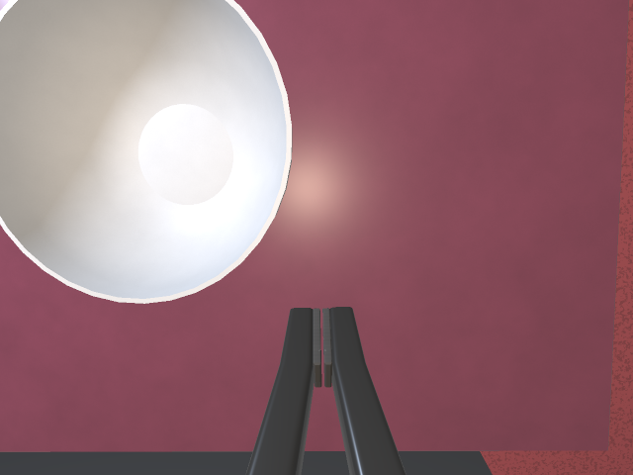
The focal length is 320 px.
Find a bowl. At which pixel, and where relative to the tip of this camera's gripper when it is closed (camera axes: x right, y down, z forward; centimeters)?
[138, 142], offset (-14.5, -10.7, 14.3)

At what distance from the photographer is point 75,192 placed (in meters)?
0.24

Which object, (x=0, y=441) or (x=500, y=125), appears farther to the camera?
(x=0, y=441)

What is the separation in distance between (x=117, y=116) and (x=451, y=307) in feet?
1.00

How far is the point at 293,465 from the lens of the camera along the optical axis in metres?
0.07

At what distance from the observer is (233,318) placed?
274 millimetres

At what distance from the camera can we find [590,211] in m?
0.24

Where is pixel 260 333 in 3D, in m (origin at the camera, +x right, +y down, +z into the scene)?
(-0.048, 0.083, 0.274)

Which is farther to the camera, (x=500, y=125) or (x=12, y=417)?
(x=12, y=417)

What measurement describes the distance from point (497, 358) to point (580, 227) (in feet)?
0.40

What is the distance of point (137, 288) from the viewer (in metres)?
0.21

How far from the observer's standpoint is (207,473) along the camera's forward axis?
1.843ft

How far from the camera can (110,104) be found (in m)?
0.24

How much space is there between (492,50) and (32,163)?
335 millimetres

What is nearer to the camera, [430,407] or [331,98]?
[331,98]

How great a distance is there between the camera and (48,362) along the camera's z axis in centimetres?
29.3

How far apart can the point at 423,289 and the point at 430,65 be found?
0.17m

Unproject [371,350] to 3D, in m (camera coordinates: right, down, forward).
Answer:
(0.046, 0.096, 0.268)
